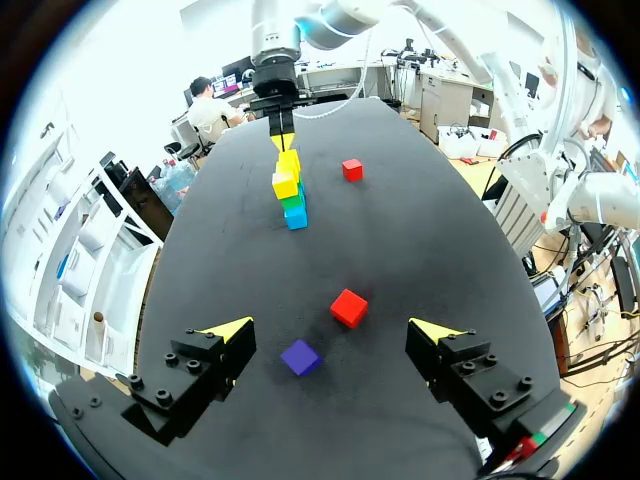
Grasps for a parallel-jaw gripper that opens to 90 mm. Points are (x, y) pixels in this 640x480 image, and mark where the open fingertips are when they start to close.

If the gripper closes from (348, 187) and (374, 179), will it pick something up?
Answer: No

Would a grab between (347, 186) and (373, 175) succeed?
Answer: No

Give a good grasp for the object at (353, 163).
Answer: [[340, 177], [364, 169]]

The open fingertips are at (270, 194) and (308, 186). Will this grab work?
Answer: Yes

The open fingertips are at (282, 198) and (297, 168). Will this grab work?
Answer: No

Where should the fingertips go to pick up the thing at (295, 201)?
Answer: [[271, 189], [307, 174]]

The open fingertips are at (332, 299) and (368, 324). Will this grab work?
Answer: Yes

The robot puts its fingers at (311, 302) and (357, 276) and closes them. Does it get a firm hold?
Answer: No

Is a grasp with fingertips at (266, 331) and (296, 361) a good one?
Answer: No

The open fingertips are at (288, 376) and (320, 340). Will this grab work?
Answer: Yes

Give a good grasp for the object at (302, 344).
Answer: [[289, 343], [321, 375]]

